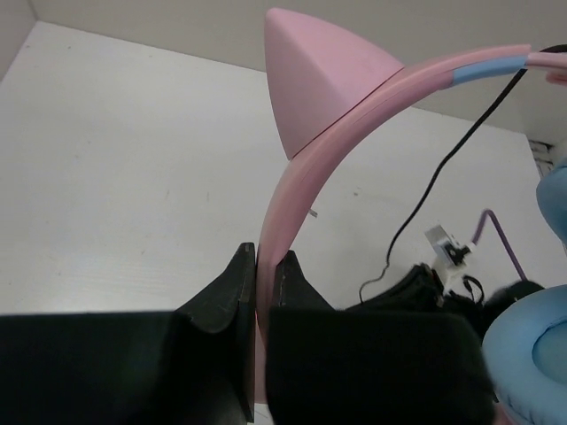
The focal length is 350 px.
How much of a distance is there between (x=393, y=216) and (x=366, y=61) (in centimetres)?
56.4

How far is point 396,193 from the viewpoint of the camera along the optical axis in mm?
671

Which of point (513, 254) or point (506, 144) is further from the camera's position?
point (506, 144)

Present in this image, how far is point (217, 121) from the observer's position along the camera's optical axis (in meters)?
0.644

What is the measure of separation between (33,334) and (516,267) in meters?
0.791

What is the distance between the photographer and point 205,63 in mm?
700

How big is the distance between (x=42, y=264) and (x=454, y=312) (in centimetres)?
54.7

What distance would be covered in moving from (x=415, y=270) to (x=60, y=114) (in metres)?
0.609

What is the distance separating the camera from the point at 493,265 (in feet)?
2.145

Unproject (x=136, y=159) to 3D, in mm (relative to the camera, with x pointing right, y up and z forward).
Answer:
(-241, 92, 570)

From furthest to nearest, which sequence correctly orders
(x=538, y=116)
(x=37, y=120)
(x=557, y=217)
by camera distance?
(x=538, y=116), (x=37, y=120), (x=557, y=217)

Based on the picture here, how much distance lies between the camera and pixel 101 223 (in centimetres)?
51.2

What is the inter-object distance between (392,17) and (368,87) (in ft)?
1.996

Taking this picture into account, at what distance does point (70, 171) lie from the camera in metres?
0.534

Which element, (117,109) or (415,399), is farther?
(117,109)

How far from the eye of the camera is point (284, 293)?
0.095 metres

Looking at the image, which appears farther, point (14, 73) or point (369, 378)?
point (14, 73)

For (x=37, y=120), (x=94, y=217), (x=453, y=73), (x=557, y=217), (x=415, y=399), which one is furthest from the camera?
(x=37, y=120)

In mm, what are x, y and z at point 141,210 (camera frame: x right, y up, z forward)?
(-219, 8, 535)

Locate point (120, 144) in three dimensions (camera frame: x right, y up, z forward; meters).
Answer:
(-0.270, 0.118, 0.575)

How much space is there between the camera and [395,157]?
0.712m

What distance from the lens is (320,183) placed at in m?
0.119

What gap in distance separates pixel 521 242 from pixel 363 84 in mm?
746
